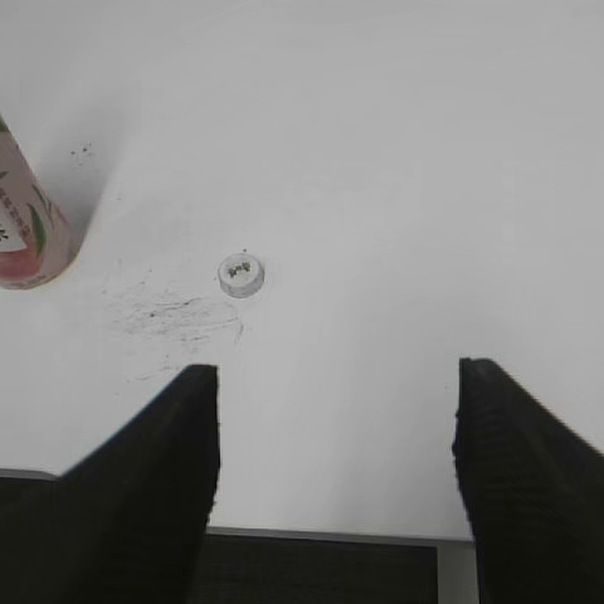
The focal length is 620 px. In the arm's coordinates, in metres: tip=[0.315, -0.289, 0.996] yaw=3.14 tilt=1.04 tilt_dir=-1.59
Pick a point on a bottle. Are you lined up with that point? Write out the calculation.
Bottle: pixel (14, 233)
Going straight down, the gripper lands at: (323, 599)
Gap right in the image ≈ -0.194 m
Gap up in the image ≈ 0.203 m
Image right, in the arm's axes = (cos(yaw), sin(yaw)) = (cos(3.14), sin(3.14)) = (-1.000, 0.002)
Image up, in the arm's axes = (-sin(yaw), cos(yaw)) = (-0.002, -1.000)
Move = gap right × image right + gap up × image up = -0.194 × (-1.000, 0.002) + 0.203 × (-0.002, -1.000) = (0.194, -0.203) m
Goal = tip + move = (0.315, -0.289) + (0.194, -0.203) = (0.509, -0.492) m
Distance to move = √(0.194² + (-0.203)²) = 0.281 m
Lined up (within 0.02 m)? 0.281 ≥ 0.02, so no
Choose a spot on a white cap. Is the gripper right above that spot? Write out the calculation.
White cap: pixel (240, 273)
Going straight down, the gripper lands at: (323, 599)
Gap right in the image ≈ -0.057 m
Gap up in the image ≈ 0.198 m
Image right, in the arm's axes = (cos(yaw), sin(yaw)) = (cos(3.14), sin(3.14)) = (-1.000, 0.002)
Image up, in the arm's axes = (-sin(yaw), cos(yaw)) = (-0.002, -1.000)
Move = gap right × image right + gap up × image up = -0.057 × (-1.000, 0.002) + 0.198 × (-0.002, -1.000) = (0.057, -0.198) m
Goal = tip + move = (0.315, -0.289) + (0.057, -0.198) = (0.372, -0.487) m
Distance to move = √(0.057² + (-0.198)²) = 0.206 m
Lined up (within 0.02 m)? 0.206 ≥ 0.02, so no
